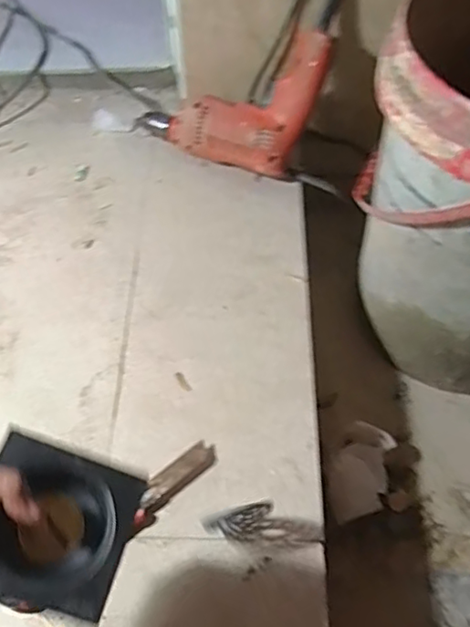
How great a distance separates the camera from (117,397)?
0.602 m

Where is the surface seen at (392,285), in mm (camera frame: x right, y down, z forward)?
(175, -30, 683)

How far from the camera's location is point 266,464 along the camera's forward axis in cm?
55.4

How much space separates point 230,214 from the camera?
768mm

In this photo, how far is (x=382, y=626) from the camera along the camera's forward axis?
56.4cm

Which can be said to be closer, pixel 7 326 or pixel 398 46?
pixel 398 46

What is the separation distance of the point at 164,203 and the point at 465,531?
520mm

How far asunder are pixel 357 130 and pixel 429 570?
1.846ft

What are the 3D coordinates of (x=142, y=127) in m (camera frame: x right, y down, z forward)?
(-0.129, -0.258, 0.860)

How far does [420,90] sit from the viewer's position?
520 millimetres

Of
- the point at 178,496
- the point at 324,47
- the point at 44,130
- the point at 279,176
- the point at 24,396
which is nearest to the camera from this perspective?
the point at 178,496

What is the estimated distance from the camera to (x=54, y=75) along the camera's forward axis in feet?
3.048

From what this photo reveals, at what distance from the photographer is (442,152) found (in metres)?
0.511

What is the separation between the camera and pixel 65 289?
0.694m

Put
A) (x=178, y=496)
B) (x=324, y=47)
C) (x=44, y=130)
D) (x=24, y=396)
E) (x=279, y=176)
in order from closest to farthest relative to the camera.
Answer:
(x=178, y=496) → (x=24, y=396) → (x=324, y=47) → (x=279, y=176) → (x=44, y=130)

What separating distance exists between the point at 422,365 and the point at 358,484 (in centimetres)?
17.2

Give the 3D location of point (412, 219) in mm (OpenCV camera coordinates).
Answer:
(165, -87, 577)

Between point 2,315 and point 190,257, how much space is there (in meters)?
0.225

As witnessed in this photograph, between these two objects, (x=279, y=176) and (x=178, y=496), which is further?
(x=279, y=176)

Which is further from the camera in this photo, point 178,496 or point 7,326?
point 7,326

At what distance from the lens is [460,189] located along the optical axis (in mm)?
533

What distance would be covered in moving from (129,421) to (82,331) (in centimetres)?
12.6

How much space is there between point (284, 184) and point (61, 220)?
0.289 meters
